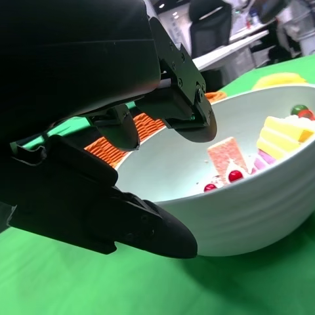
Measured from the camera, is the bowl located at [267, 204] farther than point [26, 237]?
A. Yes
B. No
B
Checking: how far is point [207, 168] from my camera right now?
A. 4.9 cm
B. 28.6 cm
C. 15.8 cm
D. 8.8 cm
B
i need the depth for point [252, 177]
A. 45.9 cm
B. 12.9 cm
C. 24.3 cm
B
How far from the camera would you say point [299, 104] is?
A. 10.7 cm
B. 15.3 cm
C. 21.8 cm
C
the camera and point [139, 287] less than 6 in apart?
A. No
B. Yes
A
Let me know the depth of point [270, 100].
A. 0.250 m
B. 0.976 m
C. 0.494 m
A
